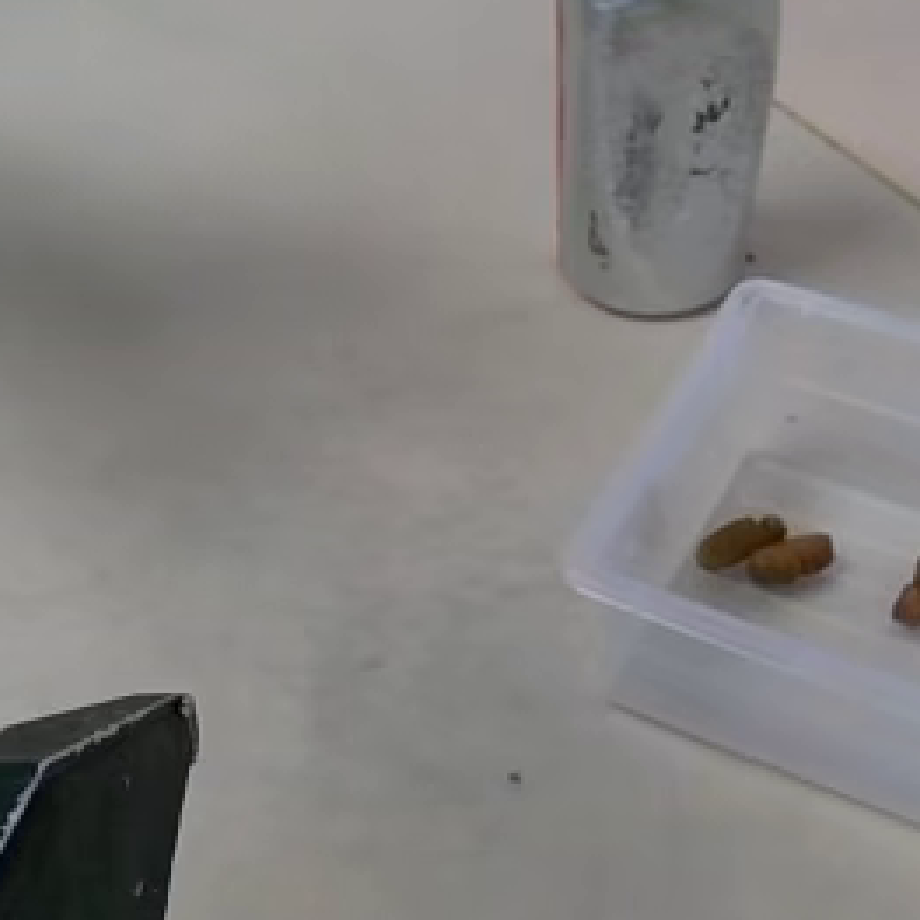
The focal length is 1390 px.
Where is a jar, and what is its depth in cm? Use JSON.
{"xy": [662, 75], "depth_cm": 32.7}
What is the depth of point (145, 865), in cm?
9.3
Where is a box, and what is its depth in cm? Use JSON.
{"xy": [886, 547], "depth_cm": 32.0}
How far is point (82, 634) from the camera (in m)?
0.310
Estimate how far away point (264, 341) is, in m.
0.372
